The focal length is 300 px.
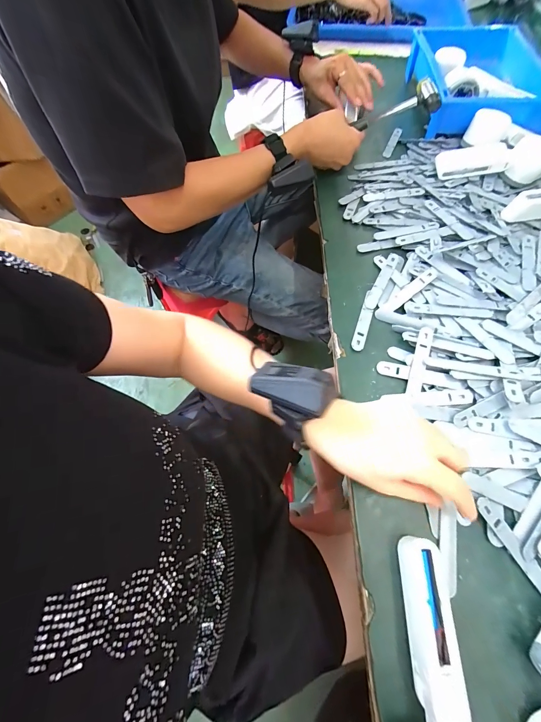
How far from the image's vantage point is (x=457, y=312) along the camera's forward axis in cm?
34.4

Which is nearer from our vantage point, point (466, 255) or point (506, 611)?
point (506, 611)

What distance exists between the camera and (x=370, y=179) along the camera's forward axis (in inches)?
18.51

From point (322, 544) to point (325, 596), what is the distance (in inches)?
2.99

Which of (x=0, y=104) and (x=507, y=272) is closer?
(x=507, y=272)

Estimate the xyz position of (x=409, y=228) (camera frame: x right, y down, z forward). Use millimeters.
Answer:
(211, -202, 416)

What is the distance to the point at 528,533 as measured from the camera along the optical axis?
280mm

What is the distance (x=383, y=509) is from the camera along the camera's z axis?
0.307m

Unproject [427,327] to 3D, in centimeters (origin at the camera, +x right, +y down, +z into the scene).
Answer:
(18.7, -4.3, 34.0)

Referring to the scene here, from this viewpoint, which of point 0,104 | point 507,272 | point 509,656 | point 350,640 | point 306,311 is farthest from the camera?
point 0,104

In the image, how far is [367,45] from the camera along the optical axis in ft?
2.337

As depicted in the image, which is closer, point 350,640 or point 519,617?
point 519,617

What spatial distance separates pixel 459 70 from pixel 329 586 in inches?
34.55

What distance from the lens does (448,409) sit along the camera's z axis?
0.322 meters

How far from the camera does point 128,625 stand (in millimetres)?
183

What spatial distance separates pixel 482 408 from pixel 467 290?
0.151 m

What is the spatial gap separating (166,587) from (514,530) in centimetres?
29.9

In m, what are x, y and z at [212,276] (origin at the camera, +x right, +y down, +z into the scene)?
(-0.119, -0.186, 0.628)

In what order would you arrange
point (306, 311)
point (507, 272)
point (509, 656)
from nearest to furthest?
point (509, 656), point (507, 272), point (306, 311)

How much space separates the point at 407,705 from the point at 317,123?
2.102ft

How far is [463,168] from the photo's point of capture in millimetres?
427

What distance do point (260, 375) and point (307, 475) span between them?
0.845 meters

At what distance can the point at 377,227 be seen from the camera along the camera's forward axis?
0.430 meters
